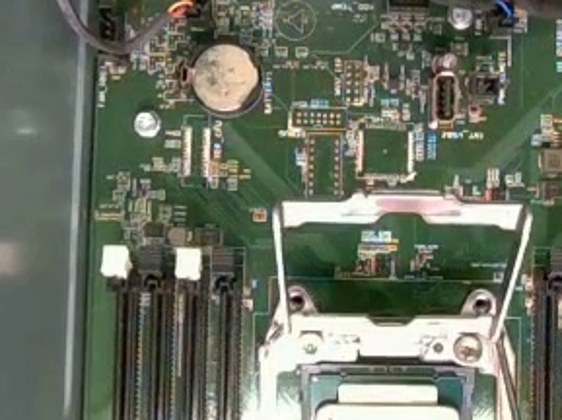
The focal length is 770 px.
Say the depth of the spot at (339,337).
=> 9.0 inches.
How far away does the spot at (368,175) sit from the point where this was shot?
=> 9.1 inches.
depth from camera for the spot at (88,35)
=> 8.4 inches.
